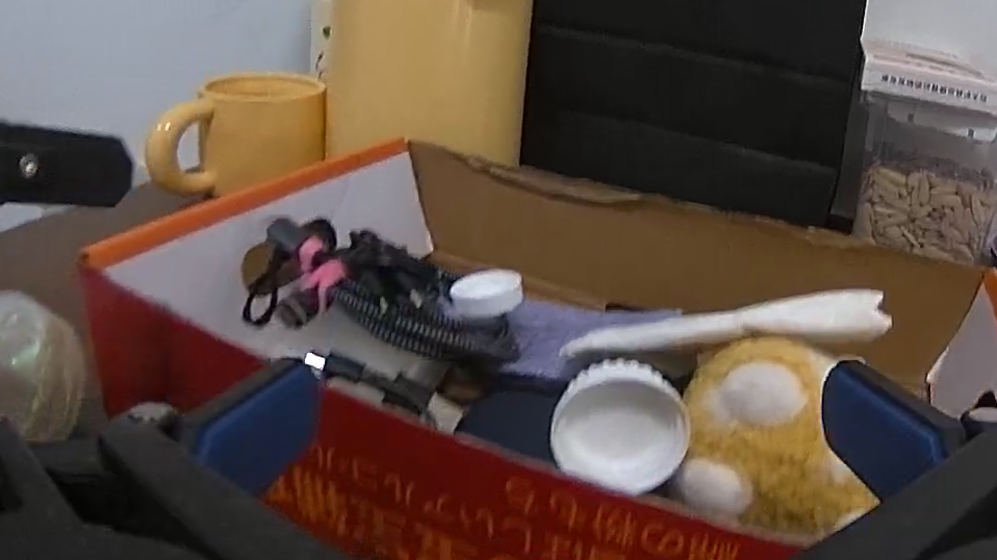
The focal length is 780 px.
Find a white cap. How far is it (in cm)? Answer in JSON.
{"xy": [619, 434], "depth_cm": 22.2}
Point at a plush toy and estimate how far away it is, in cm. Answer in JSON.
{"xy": [764, 467], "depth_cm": 21.0}
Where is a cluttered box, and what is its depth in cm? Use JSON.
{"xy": [457, 486], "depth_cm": 18.5}
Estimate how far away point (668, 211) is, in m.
0.39
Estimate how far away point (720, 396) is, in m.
0.22
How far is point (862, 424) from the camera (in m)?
0.11
